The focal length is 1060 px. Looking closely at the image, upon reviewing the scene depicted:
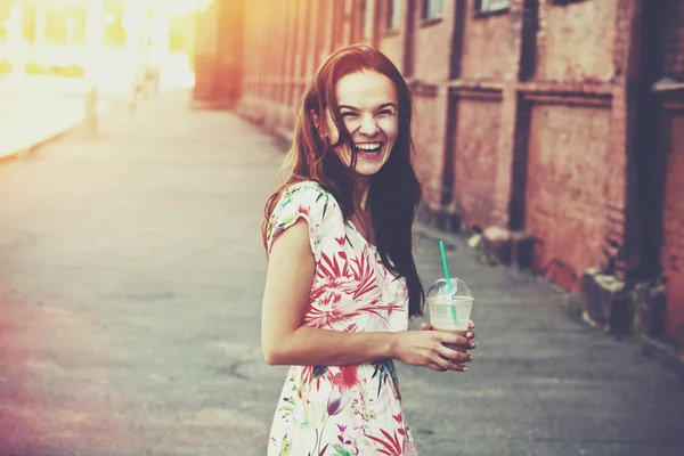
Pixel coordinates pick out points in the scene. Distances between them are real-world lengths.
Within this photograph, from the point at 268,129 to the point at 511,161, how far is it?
25.0 meters

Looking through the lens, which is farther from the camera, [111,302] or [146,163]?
[146,163]

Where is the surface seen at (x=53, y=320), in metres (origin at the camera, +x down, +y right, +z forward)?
(0.66, -2.05, 7.56)

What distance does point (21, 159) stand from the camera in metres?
20.5

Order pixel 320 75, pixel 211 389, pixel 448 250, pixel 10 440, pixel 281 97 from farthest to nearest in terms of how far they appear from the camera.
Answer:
pixel 281 97, pixel 448 250, pixel 211 389, pixel 10 440, pixel 320 75

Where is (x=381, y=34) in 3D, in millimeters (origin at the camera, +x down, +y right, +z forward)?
(-3380, 688, 18609)

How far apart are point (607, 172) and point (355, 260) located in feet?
21.6

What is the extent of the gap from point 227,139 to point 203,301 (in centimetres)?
2189

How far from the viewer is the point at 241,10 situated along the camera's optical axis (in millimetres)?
51156

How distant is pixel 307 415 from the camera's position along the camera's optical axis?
7.66 feet

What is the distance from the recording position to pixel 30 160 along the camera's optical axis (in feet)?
66.8

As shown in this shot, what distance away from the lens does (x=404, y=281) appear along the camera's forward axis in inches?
98.1

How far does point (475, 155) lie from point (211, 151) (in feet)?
44.0

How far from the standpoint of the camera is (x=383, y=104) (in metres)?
2.37

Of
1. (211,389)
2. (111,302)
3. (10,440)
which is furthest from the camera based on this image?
(111,302)

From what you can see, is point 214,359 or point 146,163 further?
point 146,163

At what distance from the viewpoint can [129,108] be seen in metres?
46.5

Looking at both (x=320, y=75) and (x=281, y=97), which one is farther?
(x=281, y=97)

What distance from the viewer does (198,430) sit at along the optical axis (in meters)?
5.32

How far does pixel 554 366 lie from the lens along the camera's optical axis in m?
6.87

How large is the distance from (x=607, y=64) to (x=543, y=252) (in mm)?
2299

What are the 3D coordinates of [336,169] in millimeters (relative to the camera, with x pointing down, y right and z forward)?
(-130, -11, 2363)

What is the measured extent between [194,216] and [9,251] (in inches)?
141
